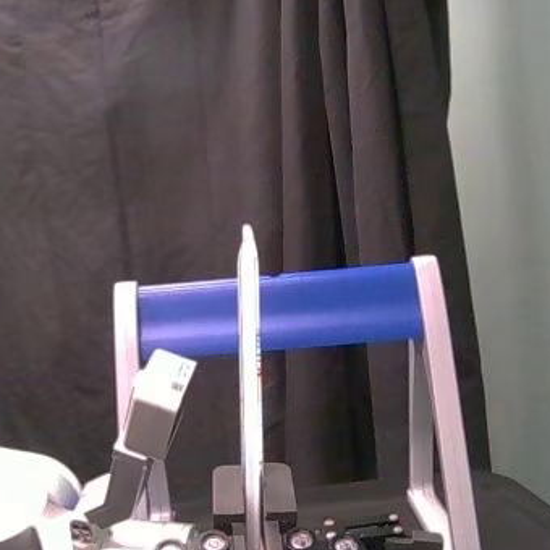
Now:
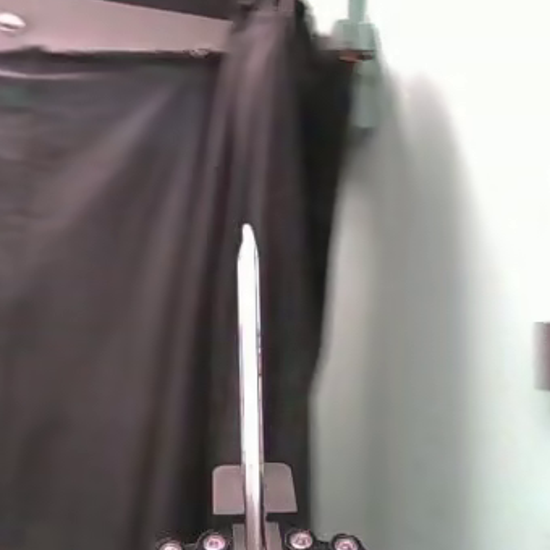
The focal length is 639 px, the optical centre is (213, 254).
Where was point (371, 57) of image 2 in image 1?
out of view
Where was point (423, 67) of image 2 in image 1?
out of view
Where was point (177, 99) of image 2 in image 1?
out of view
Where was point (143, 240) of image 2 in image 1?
[227, 13]
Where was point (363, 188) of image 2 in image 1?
out of view
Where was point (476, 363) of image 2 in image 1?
out of view
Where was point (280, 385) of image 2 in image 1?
[408, 113]
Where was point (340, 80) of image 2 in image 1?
out of view
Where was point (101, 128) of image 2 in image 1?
out of view
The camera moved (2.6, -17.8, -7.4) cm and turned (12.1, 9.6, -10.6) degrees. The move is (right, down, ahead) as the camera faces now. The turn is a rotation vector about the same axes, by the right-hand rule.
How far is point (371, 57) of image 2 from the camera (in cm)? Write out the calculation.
Same point in image 1: out of view, so can't triangulate
Estimated depth ≈ 143.4 cm
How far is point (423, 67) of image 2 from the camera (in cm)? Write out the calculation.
Same point in image 1: out of view, so can't triangulate
Estimated depth ≈ 124.1 cm
